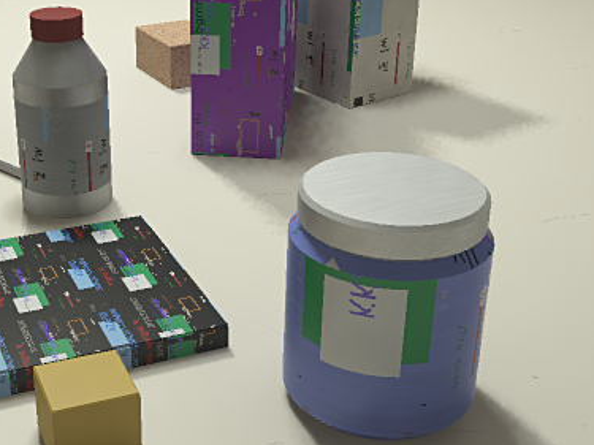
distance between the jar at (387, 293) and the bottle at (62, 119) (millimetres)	258
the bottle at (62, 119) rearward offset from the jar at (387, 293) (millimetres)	179
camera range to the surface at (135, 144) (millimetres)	695
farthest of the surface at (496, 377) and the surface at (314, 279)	surface at (496, 377)
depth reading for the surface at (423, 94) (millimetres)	811
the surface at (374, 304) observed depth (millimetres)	383
